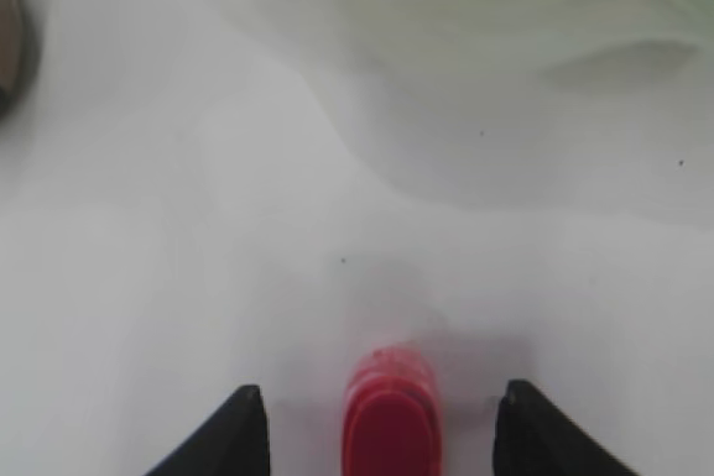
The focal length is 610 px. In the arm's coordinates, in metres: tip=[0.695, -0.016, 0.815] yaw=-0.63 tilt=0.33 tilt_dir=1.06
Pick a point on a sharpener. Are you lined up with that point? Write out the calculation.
Sharpener: at (392, 464)
Where the gripper would land: (377, 400)
Error right in the picture ≈ 0.002 m
Error up in the picture ≈ -0.010 m
Picture right, in the arm's axes = (cos(yaw), sin(yaw)) = (cos(-0.63), sin(-0.63)) = (0.808, -0.589)
Picture up, in the arm's axes = (-sin(yaw), cos(yaw)) = (0.589, 0.808)
Move = error right × picture right + error up × picture up = 0.002 × (0.808, -0.589) + (-0.010) × (0.589, 0.808) = (-0.004, -0.009) m
Goal = tip + move = (0.695, -0.016) + (-0.004, -0.009) = (0.691, -0.025) m
Distance to move = √((-0.004)² + (-0.009)²) = 0.010 m
Lined up (within 0.02 m)? 0.010 < 0.02, so yes
